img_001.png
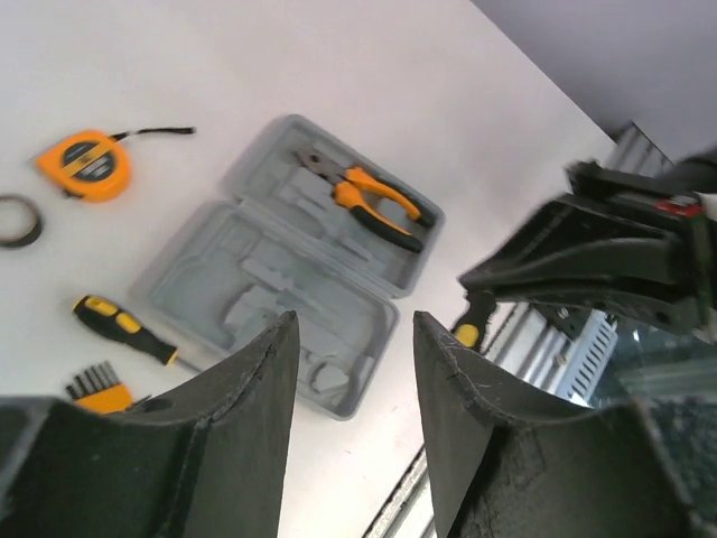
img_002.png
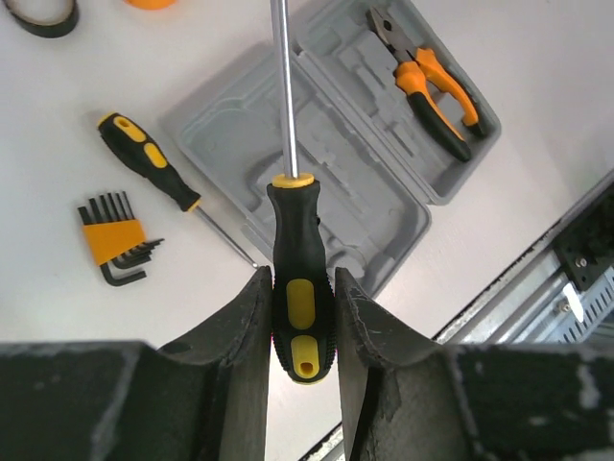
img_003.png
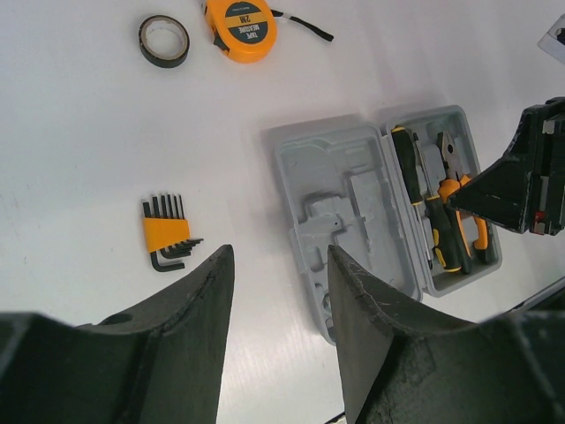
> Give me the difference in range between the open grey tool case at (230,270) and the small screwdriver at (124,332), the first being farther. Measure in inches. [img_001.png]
2.3 inches
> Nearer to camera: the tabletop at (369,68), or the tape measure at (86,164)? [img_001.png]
The tape measure
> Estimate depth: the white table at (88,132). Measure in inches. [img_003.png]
10.9 inches
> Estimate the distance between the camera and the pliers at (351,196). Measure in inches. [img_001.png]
17.4 inches
